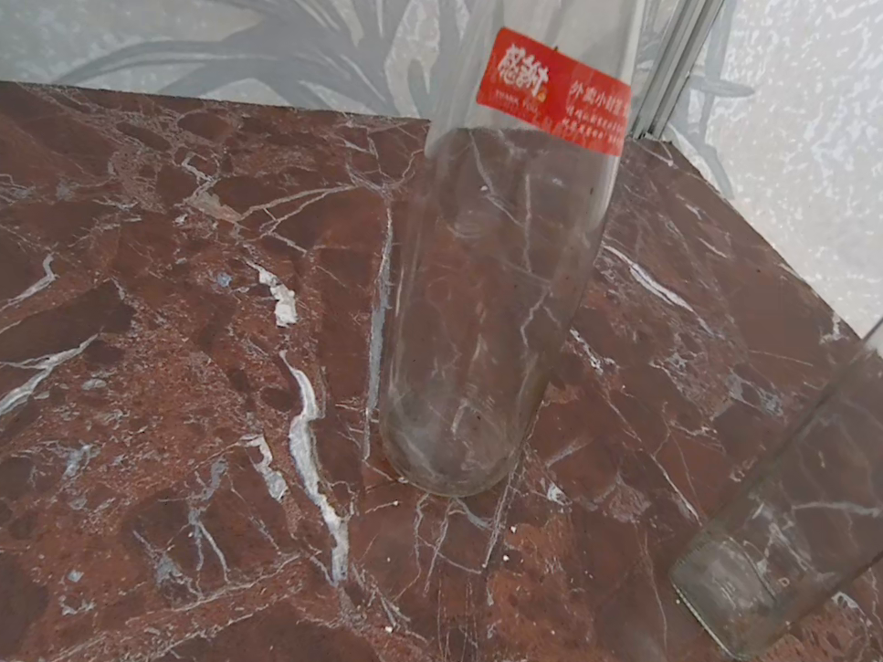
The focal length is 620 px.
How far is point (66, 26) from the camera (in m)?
0.461
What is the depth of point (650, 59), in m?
0.703
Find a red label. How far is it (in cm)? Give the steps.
Position in the image: (551, 91)
Edge pixels: (487, 64), (627, 121)
Apparent size = √((627 - 487)² + (121 - 64)²) = 151 px
Physical size ≈ 4.6 cm
Depth = focal length · physical size / apparent size = 620 · 4.6 / 151 = 18.9 cm
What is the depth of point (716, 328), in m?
0.481
